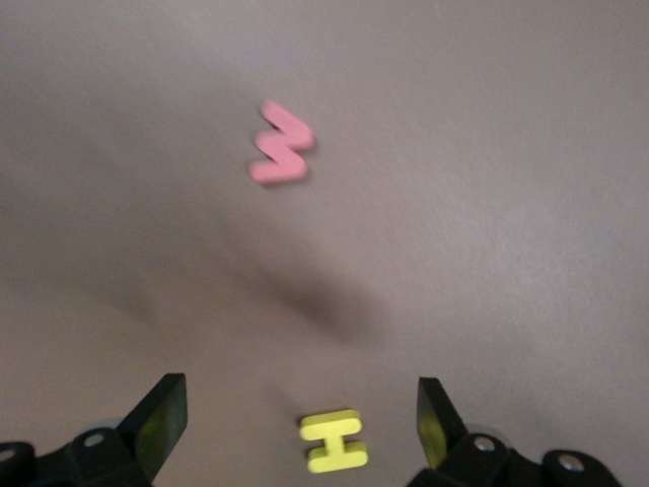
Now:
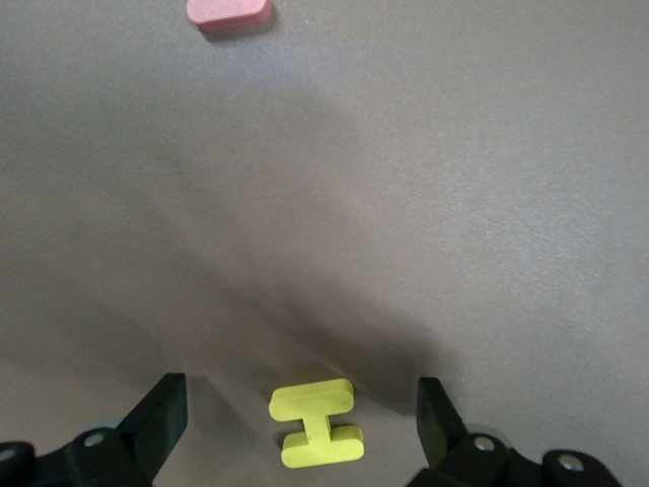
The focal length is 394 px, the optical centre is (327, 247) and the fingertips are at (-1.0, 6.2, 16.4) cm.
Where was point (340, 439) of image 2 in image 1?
[350, 451]
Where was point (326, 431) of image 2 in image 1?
[340, 446]
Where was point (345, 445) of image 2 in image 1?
[354, 456]
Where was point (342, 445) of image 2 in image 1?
[352, 456]
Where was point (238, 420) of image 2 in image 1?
[275, 440]
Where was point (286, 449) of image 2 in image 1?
[311, 460]
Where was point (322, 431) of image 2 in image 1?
[338, 446]
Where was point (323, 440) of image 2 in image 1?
[339, 453]
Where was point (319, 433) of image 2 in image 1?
[336, 448]
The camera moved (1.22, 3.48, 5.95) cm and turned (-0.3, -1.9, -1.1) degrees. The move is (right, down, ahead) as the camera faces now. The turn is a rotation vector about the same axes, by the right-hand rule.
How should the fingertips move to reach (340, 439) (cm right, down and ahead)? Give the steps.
Same point in image 1: (350, 451)
Lens distortion: small
Without the rotation = (350, 451) rotated by (0.3, 1.9, 1.1) degrees = (359, 449)
Shift in x = 359 - 340 = 19 px
Pixels from centre = 359 - 327 = 32 px
Depth = (focal length × move right - pixels from centre × move ahead) / shift = (394 × 1.22 - 32 × 5.95) / 19 = (480.68 - 190.4) / 19 = 290.28 / 19 = 15.3 cm
Right of the camera = (x - centre x) × depth / focal length = (340 - 327) × 15.3 / 394 = 0.5 cm
Down from the camera = (y - centre y) × depth / focal length = (439 - 247) × 15.3 / 394 = 7.5 cm
Offset = (right, down, depth) - fingertips = (0.5, 7.5, 15.3) - (-1.0, 6.2, 16.4) = (1.5, 1.3, -1.1) cm
Between the fingers? maybe
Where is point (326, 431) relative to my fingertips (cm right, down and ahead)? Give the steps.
Same point in image 1: (340, 446)
Lens distortion: small
Without the rotation = (340, 446) rotated by (0.3, 1.9, 1.1) degrees = (349, 444)
Shift in x = 349 - 326 = 23 px
Pixels from centre = 349 - 327 = 22 px
Depth = (focal length × move right - pixels from centre × move ahead) / shift = (394 × 1.22 - 22 × 5.95) / 23 = (480.68 - 130.9) / 23 = 349.78 / 23 = 15.2 cm
Right of the camera = (x - centre x) × depth / focal length = (326 - 327) × 15.2 / 394 = 0.0 cm
Down from the camera = (y - centre y) × depth / focal length = (431 - 247) × 15.2 / 394 = 7.1 cm
Offset = (right, down, depth) - fingertips = (0.0, 7.1, 15.2) - (-1.0, 6.2, 16.4) = (1.0, 0.9, -1.2) cm
Between the fingers? yes
